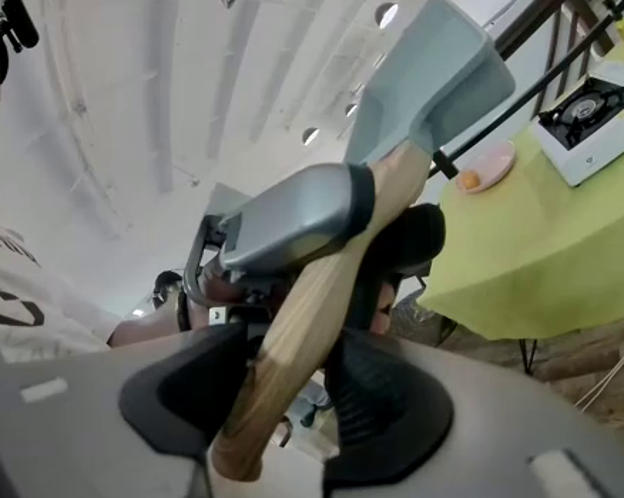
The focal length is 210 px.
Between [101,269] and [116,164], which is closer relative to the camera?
[116,164]

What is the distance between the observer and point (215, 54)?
2.284 m

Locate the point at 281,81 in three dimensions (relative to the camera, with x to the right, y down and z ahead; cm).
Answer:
(-59.8, -359.5, 379.5)

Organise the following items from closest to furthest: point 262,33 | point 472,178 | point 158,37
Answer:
point 472,178 → point 158,37 → point 262,33

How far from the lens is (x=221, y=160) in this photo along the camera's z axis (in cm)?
472.3

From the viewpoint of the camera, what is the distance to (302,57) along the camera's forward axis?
3.547m

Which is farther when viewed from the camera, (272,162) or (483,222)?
(272,162)

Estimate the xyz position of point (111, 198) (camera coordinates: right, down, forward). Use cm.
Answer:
(-306.4, -69.7, 244.6)

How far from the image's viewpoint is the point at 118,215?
2738 millimetres

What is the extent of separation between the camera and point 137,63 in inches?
56.40

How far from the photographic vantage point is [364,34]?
13.110ft

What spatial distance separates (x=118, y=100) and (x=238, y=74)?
6.787ft

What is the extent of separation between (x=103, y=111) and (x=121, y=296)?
3.289 metres

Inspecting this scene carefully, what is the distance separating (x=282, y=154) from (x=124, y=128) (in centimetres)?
428.4

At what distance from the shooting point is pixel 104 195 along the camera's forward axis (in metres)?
2.172

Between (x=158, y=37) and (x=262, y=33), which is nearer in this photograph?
(x=158, y=37)

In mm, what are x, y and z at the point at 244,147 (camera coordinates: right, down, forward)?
(-1769, -2682, 5107)

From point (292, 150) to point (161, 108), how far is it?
4.132 metres

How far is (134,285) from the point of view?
10.987 ft

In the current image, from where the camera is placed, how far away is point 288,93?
4365 millimetres

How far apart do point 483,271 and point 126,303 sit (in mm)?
4936

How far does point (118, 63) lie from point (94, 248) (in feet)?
10.567

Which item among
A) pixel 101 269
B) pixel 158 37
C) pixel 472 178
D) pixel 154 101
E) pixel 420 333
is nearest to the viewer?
pixel 472 178
